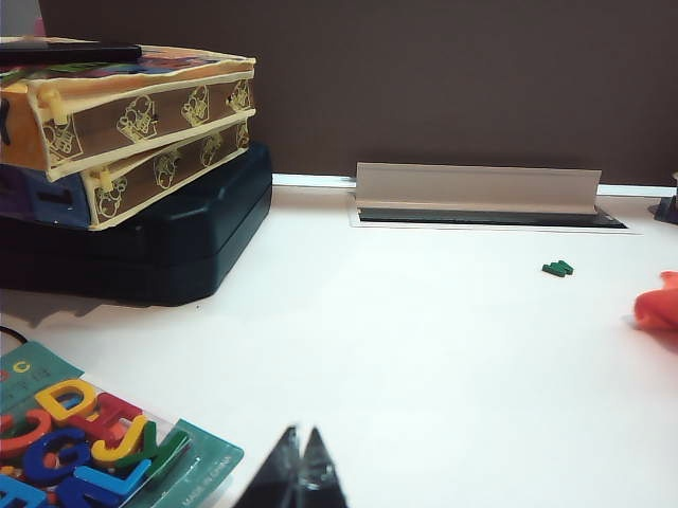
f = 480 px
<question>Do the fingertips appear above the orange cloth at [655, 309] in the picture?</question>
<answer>No.</answer>
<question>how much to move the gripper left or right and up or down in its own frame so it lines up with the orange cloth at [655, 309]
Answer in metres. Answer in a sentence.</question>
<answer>The alignment correction needed for the orange cloth at [655, 309] in gripper coordinates is 0.282 metres to the right and 0.174 metres down.</answer>
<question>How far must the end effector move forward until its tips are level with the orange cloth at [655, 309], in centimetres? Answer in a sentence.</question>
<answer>The forward distance from the fingertips along the tool axis to the orange cloth at [655, 309] is 29.4 centimetres.</answer>
